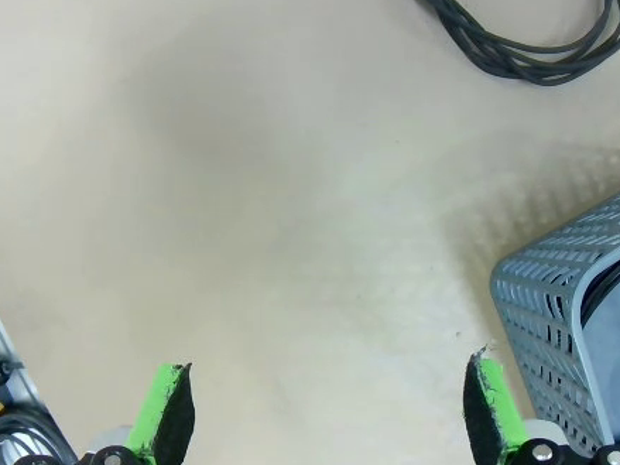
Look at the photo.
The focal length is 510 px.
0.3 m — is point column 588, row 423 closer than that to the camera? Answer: Yes
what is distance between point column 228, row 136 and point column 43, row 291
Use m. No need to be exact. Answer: Approx. 0.16 m
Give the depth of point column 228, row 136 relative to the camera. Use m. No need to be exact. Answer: Approx. 0.31 m
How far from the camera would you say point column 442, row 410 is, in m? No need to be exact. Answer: Approx. 0.32 m
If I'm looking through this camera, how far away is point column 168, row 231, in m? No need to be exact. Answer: Approx. 0.31 m
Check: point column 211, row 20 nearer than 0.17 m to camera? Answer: No
